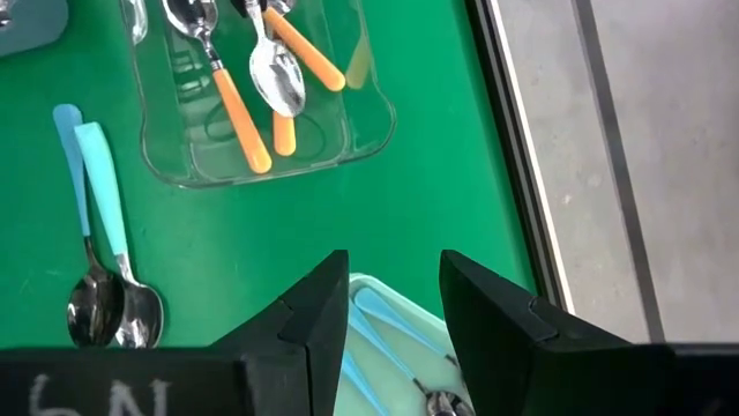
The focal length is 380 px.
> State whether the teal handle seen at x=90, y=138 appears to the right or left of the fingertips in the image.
left
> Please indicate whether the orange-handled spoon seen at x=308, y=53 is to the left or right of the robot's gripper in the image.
left
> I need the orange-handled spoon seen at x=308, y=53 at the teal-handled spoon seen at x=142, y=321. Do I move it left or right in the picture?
left
